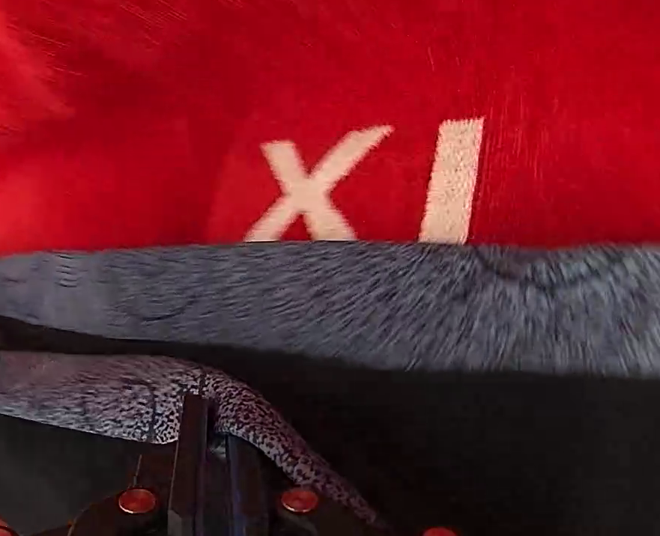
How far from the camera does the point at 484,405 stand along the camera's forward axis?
0.380ft

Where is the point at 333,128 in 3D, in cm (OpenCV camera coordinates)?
(0.3, -5.2, 17.0)

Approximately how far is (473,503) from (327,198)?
0.372 feet

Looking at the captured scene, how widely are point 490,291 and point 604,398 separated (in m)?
0.043

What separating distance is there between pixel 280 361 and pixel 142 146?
0.480ft

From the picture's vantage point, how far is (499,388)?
0.115 metres

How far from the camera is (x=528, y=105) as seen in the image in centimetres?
13.2

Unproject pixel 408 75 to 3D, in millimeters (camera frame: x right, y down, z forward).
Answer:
(30, -66, 150)

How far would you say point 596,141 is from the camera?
0.397 feet

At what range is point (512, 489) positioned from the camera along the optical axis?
0.351ft

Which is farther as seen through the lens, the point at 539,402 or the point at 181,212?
the point at 181,212

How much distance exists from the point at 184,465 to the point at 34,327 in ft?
0.539

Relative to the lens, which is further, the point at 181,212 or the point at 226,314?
the point at 181,212

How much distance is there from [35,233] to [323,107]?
230 mm

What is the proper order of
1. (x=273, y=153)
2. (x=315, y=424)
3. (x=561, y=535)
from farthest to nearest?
(x=273, y=153), (x=315, y=424), (x=561, y=535)

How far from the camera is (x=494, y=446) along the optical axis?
0.368ft

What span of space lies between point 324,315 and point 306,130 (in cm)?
7.6

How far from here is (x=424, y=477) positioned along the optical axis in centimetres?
11.8

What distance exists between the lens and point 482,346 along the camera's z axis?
11.9 cm

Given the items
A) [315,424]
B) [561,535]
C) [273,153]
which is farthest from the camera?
[273,153]

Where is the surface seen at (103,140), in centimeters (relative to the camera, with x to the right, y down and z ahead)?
(-12.6, -7.5, 23.5)

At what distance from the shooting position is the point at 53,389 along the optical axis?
0.144 meters

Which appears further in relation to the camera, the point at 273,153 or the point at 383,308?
the point at 273,153
